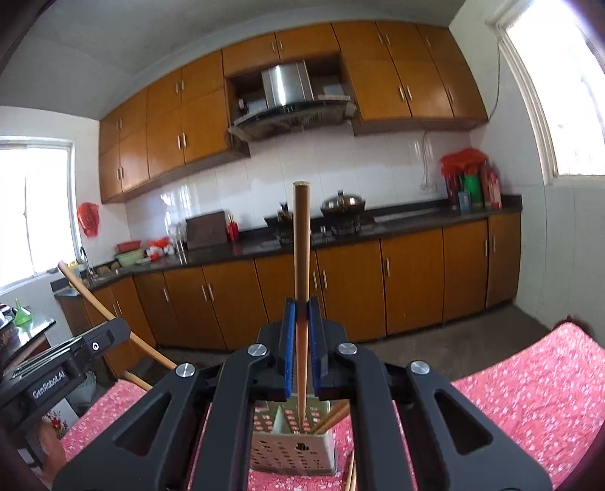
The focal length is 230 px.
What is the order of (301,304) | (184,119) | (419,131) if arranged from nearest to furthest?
1. (301,304)
2. (184,119)
3. (419,131)

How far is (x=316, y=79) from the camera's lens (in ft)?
5.29

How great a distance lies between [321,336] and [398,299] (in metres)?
1.39

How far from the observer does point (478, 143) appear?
56.09 inches

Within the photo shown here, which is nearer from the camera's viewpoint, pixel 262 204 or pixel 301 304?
pixel 301 304

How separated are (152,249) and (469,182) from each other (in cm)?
277.4

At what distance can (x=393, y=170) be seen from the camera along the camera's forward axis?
1.69 meters

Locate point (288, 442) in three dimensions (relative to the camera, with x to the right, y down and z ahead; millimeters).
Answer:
(-14, 210, 182)

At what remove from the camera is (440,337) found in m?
1.24

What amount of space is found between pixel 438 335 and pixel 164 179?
2.46m

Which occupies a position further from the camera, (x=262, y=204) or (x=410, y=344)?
(x=262, y=204)

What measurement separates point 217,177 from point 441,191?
190.8cm

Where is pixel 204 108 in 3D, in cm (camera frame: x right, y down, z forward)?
(-72.7, -102.3, 141.1)

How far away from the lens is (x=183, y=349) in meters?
1.65

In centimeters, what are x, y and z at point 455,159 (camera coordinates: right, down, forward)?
(121.0, -67.4, 145.9)

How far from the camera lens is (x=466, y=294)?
1.25 m

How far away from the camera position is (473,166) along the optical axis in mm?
1350

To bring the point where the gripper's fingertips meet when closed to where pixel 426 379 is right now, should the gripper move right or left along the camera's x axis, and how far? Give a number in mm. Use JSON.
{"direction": "right", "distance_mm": 37}

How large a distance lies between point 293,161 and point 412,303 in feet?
4.44

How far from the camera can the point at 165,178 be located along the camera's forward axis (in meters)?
1.70

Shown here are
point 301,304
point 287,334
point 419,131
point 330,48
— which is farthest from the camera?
point 419,131

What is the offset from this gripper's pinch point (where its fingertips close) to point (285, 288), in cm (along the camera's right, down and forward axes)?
(-9.8, 21.9, 124.7)

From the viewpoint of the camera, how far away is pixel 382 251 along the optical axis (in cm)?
127.2

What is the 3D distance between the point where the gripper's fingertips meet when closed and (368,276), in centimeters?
124.7

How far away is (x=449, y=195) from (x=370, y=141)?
30.49 inches

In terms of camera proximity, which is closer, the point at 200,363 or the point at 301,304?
the point at 301,304

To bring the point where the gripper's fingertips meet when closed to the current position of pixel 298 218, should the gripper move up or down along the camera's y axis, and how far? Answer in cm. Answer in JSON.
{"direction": "up", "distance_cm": 4.7}
